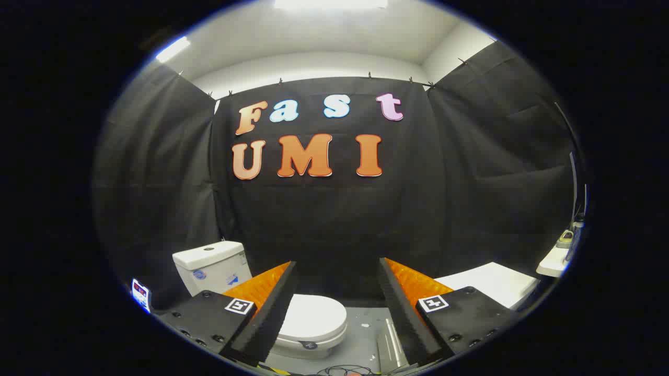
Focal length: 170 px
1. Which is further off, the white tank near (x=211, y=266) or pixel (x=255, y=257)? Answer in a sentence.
Pixel (x=255, y=257) is farther.
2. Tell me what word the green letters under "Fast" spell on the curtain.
The letters under "Fast" are orange rather than green, and they spell "UMI".
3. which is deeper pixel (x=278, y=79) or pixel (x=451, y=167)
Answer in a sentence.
Pixel (x=278, y=79) lies farther out.
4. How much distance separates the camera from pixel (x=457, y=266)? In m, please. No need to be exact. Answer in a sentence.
That's 1.0 metres.
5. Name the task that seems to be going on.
Possibly manipulating the toilet lid
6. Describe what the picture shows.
A fisheye view shows a two-fingered gripper with orange and black jaws in front of a white toilet, with black curtains behind it bearing colourful letters that read "Fast UMI".
